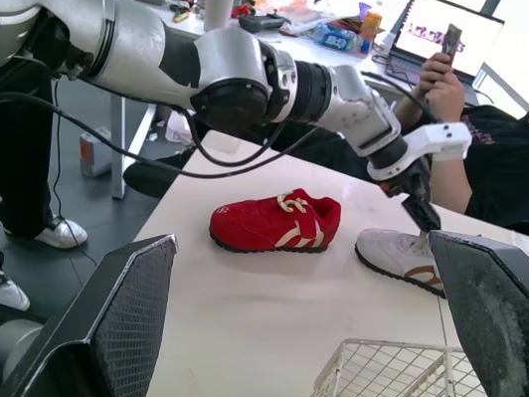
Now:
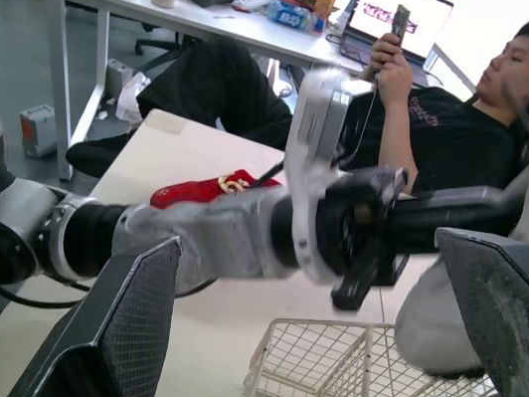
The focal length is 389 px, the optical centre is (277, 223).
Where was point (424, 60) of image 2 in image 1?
[473, 78]
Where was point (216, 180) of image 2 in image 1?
[275, 199]
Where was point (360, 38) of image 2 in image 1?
[406, 58]
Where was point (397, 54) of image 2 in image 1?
[448, 73]
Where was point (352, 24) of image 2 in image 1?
[398, 45]
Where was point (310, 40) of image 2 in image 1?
[356, 61]
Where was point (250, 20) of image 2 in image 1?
[296, 44]
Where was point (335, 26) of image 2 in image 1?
[381, 47]
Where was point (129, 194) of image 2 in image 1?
[190, 214]
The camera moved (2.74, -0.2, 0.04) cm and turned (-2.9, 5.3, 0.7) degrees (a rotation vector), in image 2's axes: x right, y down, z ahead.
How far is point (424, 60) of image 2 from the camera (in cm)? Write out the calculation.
In image 1: (473, 78)
Lens distortion: small
With the camera's turn undone = (473, 78) rotated by (2.9, -5.3, -0.7) degrees = (431, 59)
Disparity in x = 431 - 424 = 7 px, too small to triangulate
Depth ≈ 141.1 cm
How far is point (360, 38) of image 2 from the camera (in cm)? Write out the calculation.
In image 1: (406, 58)
Lens distortion: small
With the camera's turn undone = (406, 58) rotated by (2.9, -5.3, -0.7) degrees = (367, 38)
Disparity in x = 367 - 360 = 7 px, too small to triangulate
Depth ≈ 137.1 cm
